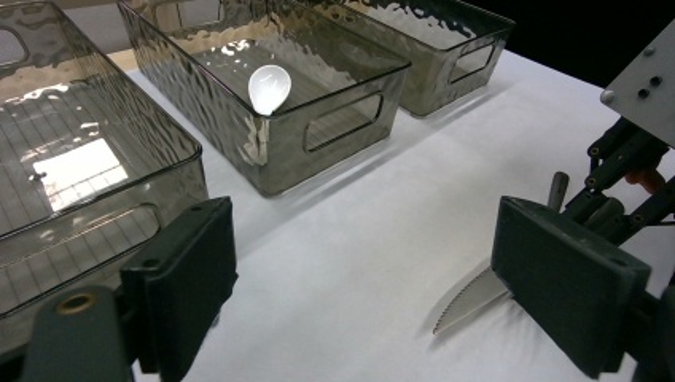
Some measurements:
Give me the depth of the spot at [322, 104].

roughly 0.241 metres

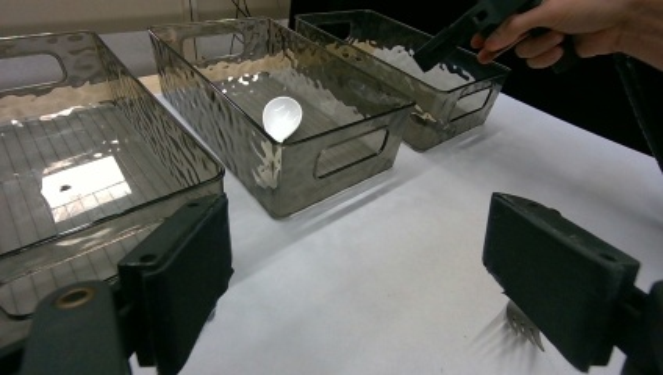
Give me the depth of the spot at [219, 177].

roughly 0.197 metres

